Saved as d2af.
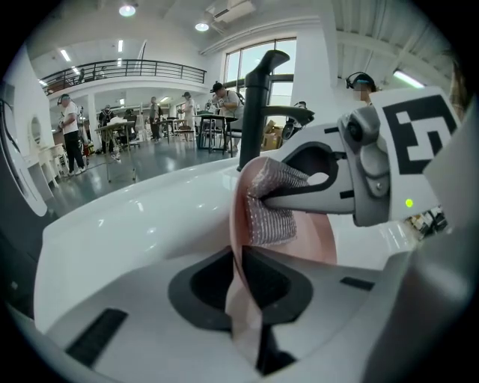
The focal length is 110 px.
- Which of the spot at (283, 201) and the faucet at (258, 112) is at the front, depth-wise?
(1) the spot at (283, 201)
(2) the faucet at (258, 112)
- 1
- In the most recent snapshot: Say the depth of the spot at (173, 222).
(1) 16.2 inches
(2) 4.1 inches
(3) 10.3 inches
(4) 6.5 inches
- 2
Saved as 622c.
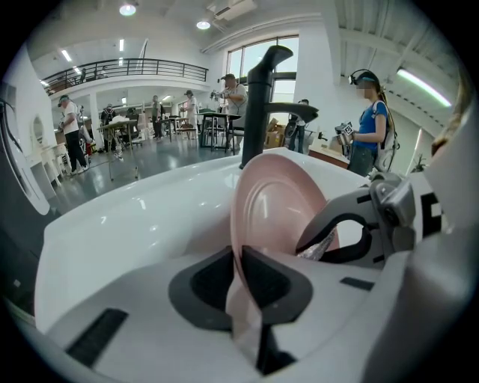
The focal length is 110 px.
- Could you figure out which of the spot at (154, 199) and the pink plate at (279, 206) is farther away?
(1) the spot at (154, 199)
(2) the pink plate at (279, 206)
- 2
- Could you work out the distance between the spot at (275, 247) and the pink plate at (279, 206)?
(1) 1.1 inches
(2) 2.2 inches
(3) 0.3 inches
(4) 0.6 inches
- 2
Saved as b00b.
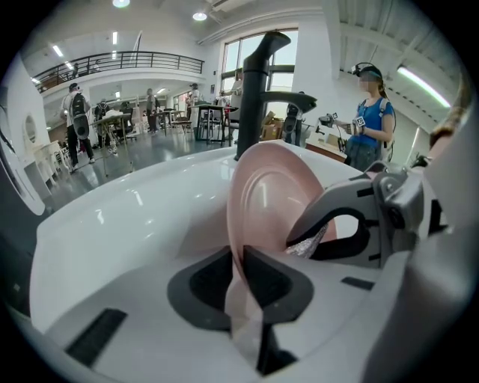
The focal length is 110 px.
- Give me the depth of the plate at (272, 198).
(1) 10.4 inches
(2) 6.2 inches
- 2
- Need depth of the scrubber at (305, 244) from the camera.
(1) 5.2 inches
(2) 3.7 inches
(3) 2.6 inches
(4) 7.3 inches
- 2
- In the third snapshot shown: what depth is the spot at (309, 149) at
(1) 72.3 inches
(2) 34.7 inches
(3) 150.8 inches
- 2
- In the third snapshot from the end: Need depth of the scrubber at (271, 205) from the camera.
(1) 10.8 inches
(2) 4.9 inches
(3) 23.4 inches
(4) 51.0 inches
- 2
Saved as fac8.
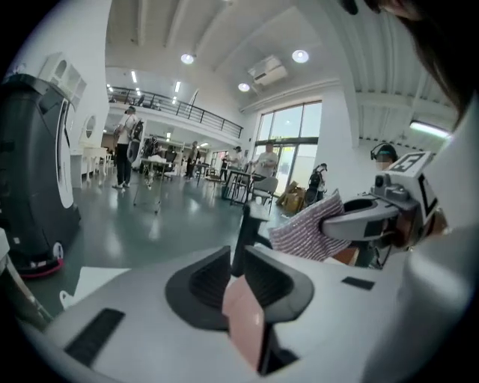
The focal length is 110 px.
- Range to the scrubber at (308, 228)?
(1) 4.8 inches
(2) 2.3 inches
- 1
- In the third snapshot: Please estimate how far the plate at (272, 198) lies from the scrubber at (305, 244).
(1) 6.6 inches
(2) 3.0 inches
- 2
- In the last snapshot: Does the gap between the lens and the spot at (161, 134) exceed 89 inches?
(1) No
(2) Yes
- 2
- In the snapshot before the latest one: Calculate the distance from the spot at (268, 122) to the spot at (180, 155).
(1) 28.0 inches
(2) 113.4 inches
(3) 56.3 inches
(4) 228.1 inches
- 2
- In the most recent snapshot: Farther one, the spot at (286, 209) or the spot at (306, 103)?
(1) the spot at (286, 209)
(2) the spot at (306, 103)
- 2
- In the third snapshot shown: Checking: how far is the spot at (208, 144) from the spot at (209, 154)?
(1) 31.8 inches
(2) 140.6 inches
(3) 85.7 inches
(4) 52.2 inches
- 3
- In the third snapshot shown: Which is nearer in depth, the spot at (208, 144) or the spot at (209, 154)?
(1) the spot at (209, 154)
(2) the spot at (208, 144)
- 1
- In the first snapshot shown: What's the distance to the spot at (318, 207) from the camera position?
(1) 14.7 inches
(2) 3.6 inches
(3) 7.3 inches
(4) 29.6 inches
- 2
